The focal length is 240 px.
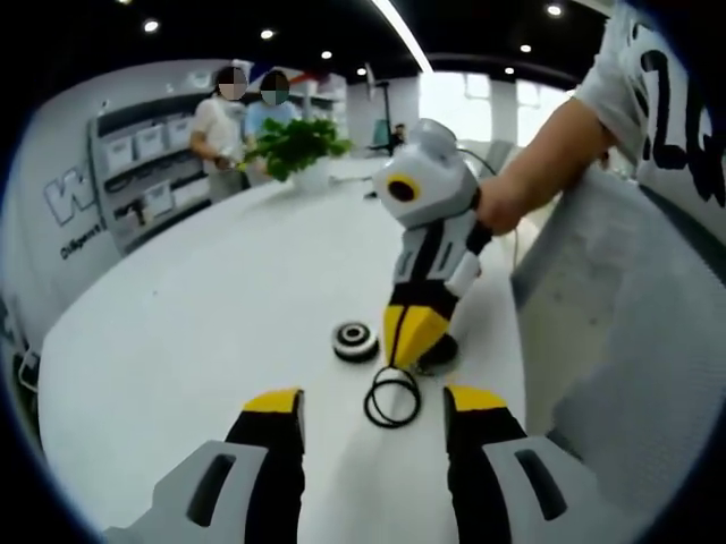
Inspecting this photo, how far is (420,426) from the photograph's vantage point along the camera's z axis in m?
0.154

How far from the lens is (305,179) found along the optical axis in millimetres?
781

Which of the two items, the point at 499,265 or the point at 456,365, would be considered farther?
the point at 499,265

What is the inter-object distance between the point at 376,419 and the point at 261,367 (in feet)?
0.401

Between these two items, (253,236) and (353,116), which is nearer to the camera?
(253,236)

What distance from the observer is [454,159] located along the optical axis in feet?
0.565

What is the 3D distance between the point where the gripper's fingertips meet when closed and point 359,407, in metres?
0.073

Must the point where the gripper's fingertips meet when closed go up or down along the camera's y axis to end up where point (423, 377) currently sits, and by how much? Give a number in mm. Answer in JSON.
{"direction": "down", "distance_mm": 27}

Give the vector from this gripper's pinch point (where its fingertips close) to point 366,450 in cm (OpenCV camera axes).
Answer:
(-0.6, 6.5, 2.5)

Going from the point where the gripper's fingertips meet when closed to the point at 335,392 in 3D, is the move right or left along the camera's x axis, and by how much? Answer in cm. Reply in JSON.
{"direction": "left", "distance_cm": 3.4}

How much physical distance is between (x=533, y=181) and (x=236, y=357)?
374 millimetres

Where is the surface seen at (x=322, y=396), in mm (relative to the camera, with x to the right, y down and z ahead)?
(-40, 99, 182)

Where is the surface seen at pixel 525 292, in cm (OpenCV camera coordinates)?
(21.5, 2.0, 28.6)

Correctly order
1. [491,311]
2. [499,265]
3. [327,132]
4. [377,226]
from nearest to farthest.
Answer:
[491,311], [499,265], [377,226], [327,132]

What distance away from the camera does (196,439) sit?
5.24 inches

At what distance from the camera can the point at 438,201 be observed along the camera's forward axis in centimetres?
17.9

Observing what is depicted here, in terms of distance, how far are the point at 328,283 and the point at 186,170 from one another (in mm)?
2816

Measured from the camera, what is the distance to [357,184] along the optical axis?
0.894 m

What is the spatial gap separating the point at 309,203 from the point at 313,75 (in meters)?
3.707

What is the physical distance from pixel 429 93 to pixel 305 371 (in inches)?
195.21

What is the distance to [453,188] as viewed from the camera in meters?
0.167

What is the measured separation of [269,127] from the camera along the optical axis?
674mm

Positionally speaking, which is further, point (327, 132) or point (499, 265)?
point (327, 132)

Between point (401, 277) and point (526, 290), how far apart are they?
20.4 cm

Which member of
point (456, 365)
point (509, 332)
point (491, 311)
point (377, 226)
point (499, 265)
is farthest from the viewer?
point (377, 226)

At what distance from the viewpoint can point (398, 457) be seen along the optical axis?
5.29 inches

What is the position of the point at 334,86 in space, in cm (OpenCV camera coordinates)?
(-64.0, -331.8, 316.7)
